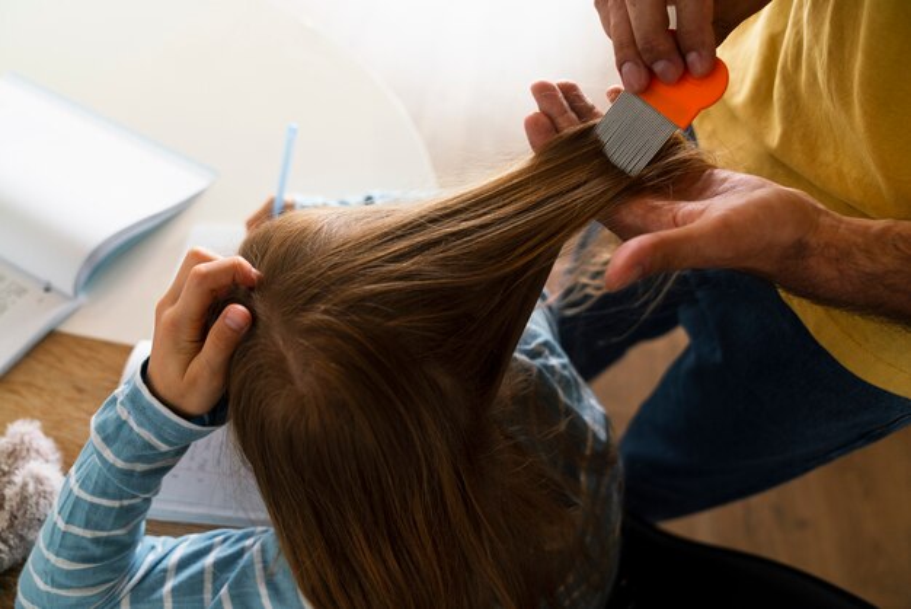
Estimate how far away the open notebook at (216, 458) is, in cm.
70.9
